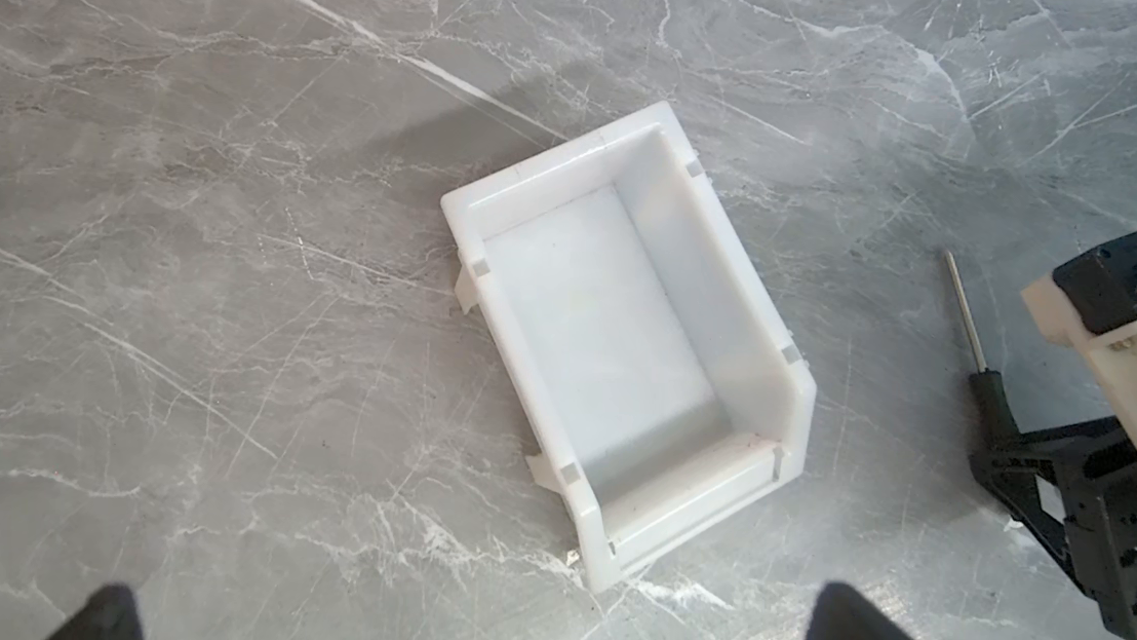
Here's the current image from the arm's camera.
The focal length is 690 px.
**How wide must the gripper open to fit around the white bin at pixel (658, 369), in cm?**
12.0 cm.

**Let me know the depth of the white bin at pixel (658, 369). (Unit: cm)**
37.2 cm.

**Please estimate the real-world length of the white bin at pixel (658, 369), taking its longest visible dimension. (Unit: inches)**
7.1 in.

